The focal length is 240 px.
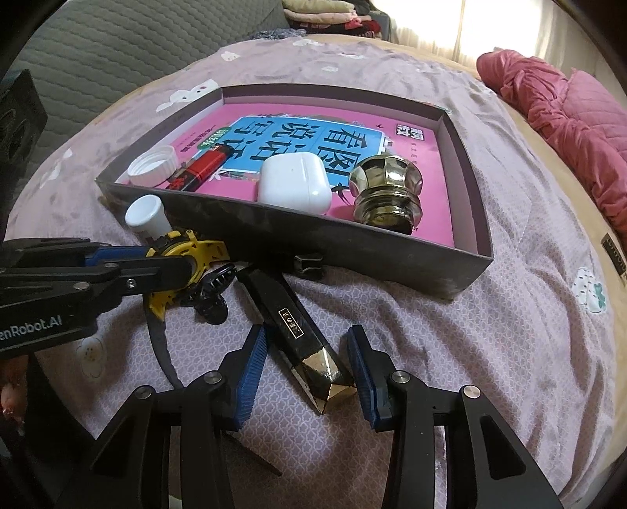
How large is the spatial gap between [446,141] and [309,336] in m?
0.223

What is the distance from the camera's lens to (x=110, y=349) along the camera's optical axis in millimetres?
105

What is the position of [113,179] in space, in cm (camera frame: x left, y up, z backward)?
(18.8, 8.6, -16.4)

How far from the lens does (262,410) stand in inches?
3.76

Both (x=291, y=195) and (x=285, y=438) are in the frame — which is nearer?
(x=285, y=438)

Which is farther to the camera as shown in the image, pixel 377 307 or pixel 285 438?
pixel 377 307

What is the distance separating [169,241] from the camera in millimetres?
120

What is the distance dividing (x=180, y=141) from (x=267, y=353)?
0.813 feet

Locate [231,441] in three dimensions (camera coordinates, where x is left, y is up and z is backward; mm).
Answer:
(36, -79, -85)

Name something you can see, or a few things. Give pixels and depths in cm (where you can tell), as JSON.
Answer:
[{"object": "white earbud case", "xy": [294, 182], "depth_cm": 13.2}, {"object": "black hair clip", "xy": [212, 290], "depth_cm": 12.7}, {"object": "grey headboard", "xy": [118, 51]}, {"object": "shallow grey box", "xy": [353, 251], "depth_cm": 11.6}, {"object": "small black buckle", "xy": [310, 264], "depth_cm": 12.7}, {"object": "brass knob", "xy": [386, 190], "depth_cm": 11.0}]

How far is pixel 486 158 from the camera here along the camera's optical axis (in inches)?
8.18

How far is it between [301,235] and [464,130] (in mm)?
301

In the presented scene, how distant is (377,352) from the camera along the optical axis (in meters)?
0.092

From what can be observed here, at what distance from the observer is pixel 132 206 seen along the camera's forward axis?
0.118 meters

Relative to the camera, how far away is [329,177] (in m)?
0.168

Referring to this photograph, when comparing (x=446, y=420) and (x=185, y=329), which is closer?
(x=446, y=420)

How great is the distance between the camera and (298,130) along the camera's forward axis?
211 millimetres

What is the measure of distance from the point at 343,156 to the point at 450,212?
9.6cm
